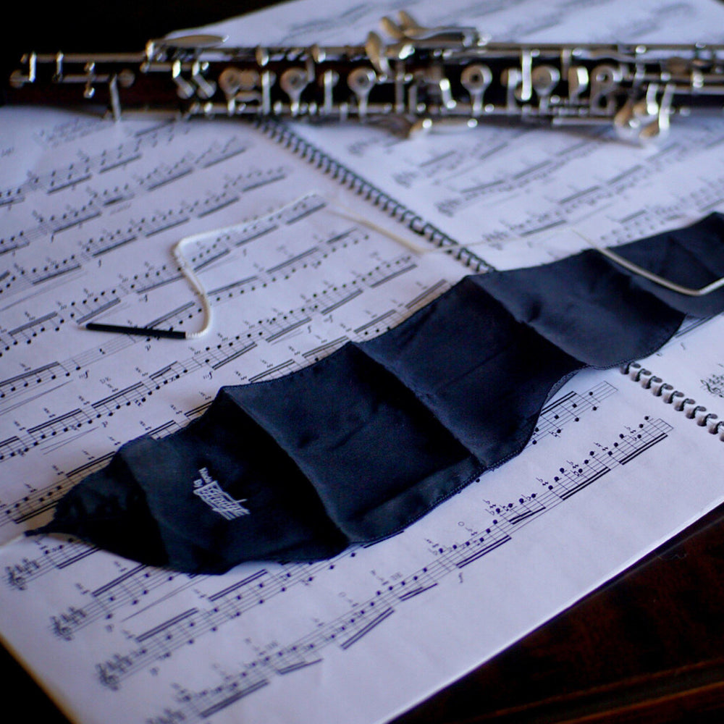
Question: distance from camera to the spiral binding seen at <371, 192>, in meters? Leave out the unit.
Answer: 0.506

